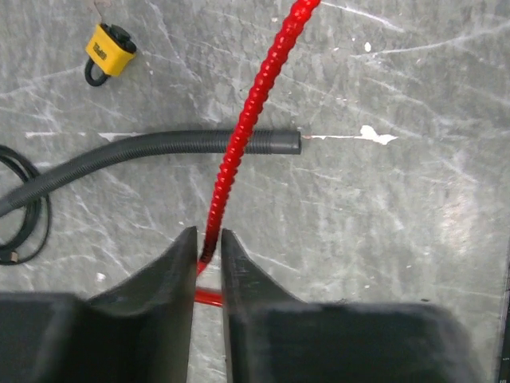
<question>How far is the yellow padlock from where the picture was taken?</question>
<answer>Estimated at 36.7 cm.</answer>
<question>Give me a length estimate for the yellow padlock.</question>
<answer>Looks like 7.1 cm.</answer>
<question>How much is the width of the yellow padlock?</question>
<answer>roughly 4.9 cm</answer>
